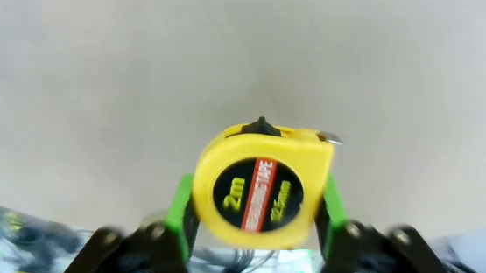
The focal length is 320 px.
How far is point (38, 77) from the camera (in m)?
0.23
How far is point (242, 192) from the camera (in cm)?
11.8
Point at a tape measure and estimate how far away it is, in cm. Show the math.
Position in the image: (261, 176)
Edge pixels: (197, 165), (320, 200)
Span in the image = sqrt((320 - 197)^2 + (200 - 165)^2) = 128 px
Physical span: about 5.0 cm
Distance = focal length * physical span / span in the image = 320 * 5.0 / 128 = 12.5 cm
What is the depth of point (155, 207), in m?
0.29
